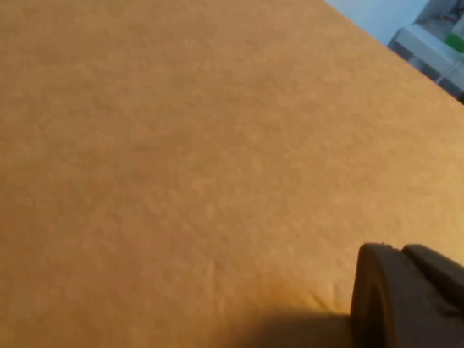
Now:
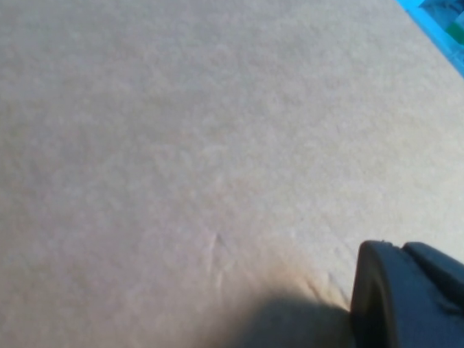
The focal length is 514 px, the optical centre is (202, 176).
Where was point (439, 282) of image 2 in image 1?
on the gripper
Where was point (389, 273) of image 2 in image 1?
on the gripper
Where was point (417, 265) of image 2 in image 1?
on the gripper
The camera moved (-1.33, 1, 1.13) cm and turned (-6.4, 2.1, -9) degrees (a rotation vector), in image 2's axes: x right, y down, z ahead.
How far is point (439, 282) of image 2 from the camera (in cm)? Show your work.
Same point in image 1: it moves with the camera, so can't triangulate
Depth ≈ 9.6 cm
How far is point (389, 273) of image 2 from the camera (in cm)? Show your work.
Same point in image 1: it moves with the camera, so can't triangulate
Depth ≈ 9.8 cm
